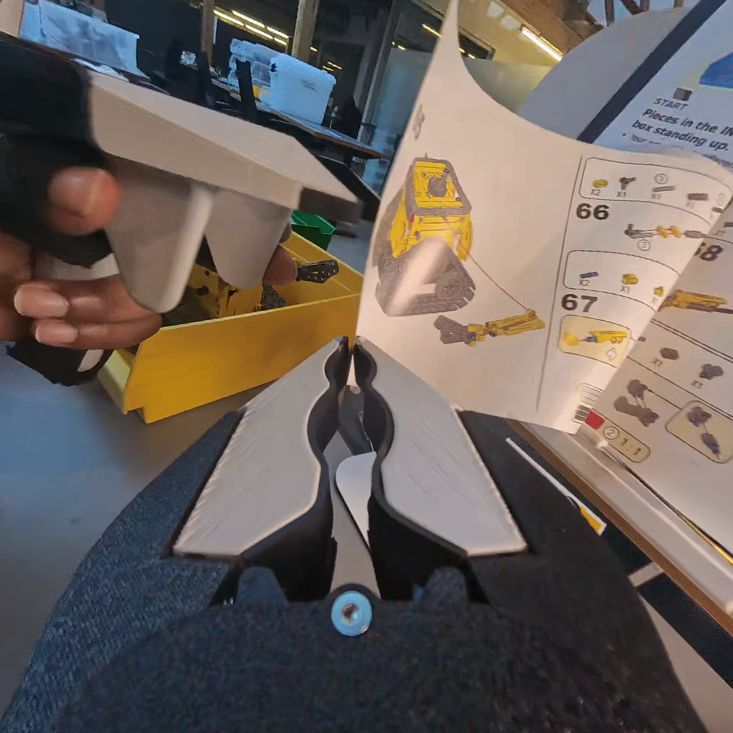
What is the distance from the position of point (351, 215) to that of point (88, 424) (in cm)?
30.4

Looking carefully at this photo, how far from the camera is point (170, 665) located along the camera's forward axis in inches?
1.75

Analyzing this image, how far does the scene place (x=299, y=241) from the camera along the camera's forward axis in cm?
51.3

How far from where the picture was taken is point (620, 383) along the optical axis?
6.90 inches

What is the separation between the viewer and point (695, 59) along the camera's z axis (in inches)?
8.00

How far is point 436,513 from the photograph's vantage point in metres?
0.069

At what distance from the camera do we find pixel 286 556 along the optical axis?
6.6 cm

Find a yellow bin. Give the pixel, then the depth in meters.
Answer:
(226, 355), 0.318 meters

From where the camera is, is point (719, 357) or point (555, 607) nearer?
point (555, 607)

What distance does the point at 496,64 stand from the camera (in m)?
4.202

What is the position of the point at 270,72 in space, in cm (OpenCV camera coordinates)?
(-92.0, -275.5, 349.8)

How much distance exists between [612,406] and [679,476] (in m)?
0.036

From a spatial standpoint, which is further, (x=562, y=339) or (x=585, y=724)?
(x=562, y=339)

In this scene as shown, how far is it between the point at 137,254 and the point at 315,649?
0.374ft

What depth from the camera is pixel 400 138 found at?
5.081 meters

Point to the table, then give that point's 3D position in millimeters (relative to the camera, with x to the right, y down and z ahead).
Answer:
(61, 459), at (-223, 69, 257)

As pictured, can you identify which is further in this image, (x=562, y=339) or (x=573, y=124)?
(x=573, y=124)

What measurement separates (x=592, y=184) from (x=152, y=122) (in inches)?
6.89

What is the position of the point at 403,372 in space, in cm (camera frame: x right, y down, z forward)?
(1.1, 0.2, 11.2)
